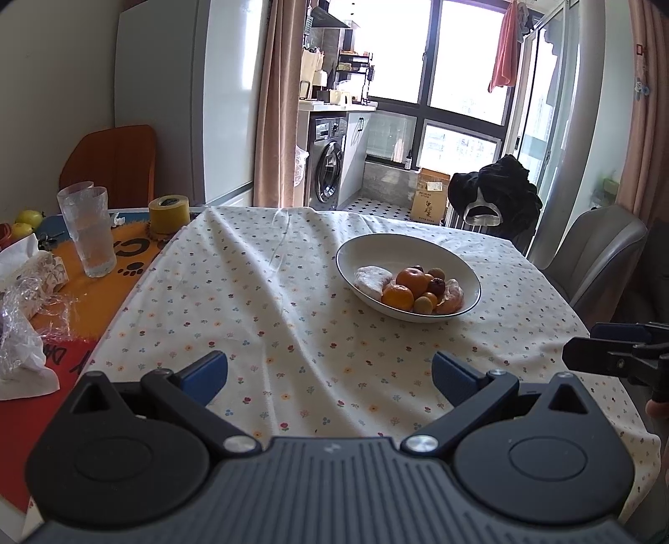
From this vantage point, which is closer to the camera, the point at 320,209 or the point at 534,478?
the point at 534,478

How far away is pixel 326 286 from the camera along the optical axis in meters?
0.428

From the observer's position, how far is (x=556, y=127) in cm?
117.9

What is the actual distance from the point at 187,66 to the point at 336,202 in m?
1.661

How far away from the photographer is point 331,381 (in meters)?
0.293

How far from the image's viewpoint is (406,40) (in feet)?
7.169

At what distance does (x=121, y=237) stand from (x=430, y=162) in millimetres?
2812

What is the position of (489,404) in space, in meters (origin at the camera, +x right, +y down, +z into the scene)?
(0.043, 0.034, 0.073)

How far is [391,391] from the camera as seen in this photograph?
286 millimetres

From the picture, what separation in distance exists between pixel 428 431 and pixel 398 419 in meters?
0.224

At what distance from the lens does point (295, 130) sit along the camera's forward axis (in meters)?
1.309

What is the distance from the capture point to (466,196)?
1.261 m

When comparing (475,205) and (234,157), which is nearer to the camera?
(234,157)

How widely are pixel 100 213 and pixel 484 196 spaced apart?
135.9 cm

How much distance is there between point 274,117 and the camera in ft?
3.831

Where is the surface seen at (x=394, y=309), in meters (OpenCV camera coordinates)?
(0.070, 0.034, 0.339)

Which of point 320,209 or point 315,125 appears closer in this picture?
point 315,125
